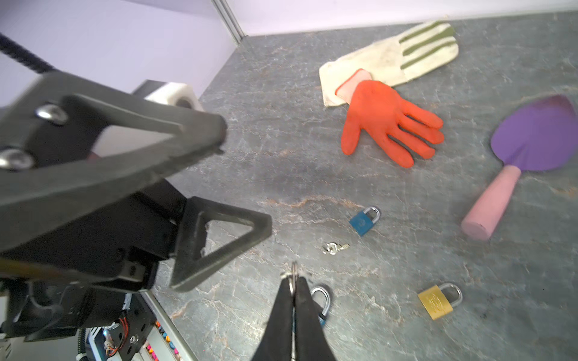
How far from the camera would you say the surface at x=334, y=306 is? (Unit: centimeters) 26.6 cm
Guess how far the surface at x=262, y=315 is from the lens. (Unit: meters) 0.071 m
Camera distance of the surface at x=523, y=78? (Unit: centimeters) 30.0 cm
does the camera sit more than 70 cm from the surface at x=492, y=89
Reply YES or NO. NO
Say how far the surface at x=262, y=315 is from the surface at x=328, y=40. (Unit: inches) 23.6 in
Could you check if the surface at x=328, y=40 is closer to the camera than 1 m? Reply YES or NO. YES
